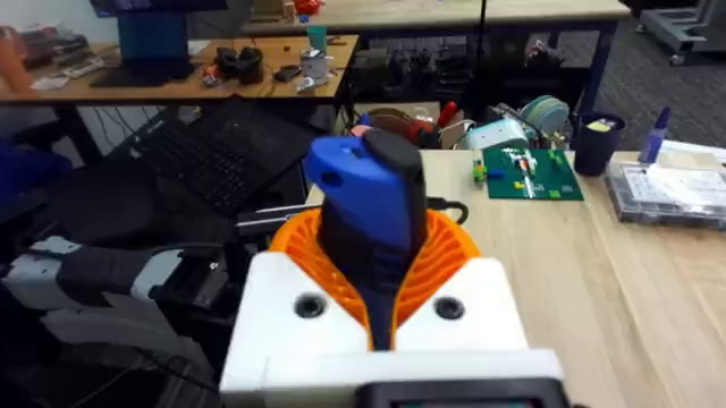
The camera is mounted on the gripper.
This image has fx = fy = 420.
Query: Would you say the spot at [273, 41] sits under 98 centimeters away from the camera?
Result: No.
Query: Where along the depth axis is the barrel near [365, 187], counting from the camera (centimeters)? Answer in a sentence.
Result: The depth of the barrel near [365, 187] is 15.3 centimeters.
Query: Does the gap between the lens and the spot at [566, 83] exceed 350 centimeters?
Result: No.
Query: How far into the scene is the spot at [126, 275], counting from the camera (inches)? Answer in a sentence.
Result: In this image, the depth of the spot at [126, 275] is roughly 15.4 inches.
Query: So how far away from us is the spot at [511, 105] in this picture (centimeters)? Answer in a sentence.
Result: The spot at [511, 105] sits 234.3 centimeters from the camera.
